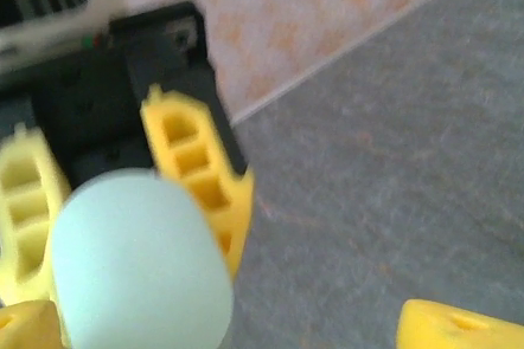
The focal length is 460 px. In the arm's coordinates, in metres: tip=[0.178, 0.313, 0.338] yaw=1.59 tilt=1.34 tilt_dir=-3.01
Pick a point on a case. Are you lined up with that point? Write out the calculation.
Case: pixel (141, 283)
Where the gripper would land, going straight down: below the picture
Offset right in the picture ≈ -0.022 m
Offset up in the picture ≈ 0.013 m
Picture right, in the arm's axes = (cos(yaw), sin(yaw)) = (cos(1.59), sin(1.59)) = (-0.019, 1.000)
Picture up, in the arm's axes = (-sin(yaw), cos(yaw)) = (-1.000, -0.019)
Move = offset right · picture right + offset up · picture up = -0.022 · (-0.019, 1.000) + 0.013 · (-1.000, -0.019) = (-0.013, -0.022) m
Target = tip + move = (0.178, 0.313) + (-0.013, -0.022) = (0.165, 0.291) m
Distance to move = √((-0.013)² + (-0.022)²) = 0.026 m
Lined up (within 0.02 m)? 0.026 ≥ 0.02, so no
